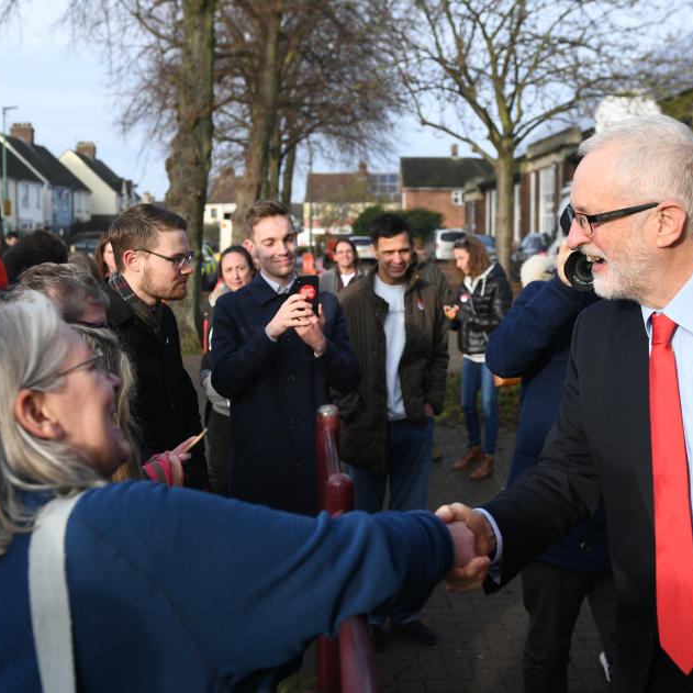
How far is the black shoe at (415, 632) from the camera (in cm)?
492.6
